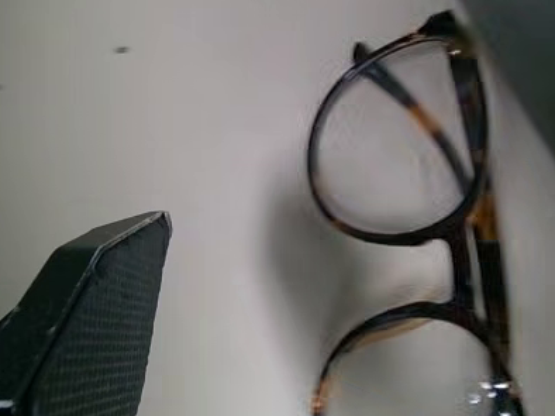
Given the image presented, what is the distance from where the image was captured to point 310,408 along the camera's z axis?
137 mm

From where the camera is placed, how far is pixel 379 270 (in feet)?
0.468

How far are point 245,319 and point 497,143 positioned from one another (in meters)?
0.081

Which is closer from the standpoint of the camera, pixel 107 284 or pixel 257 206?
pixel 107 284

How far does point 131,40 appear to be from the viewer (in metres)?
0.166

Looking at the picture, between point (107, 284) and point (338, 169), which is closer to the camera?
point (107, 284)

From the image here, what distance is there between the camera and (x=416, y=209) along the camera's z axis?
145mm

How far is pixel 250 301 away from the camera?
14.4cm

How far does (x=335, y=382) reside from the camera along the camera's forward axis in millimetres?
138

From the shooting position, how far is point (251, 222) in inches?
5.87

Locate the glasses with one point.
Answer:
[461, 274]

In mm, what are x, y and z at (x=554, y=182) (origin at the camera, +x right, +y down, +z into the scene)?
(73, -7, 142)

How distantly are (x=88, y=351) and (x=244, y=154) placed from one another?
0.091 m

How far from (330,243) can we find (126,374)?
0.075m

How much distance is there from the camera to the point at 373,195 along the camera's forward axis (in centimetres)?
14.7

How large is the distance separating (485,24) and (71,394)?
12.4 centimetres

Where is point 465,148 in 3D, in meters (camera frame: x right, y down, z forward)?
(0.051, -0.016, 0.146)
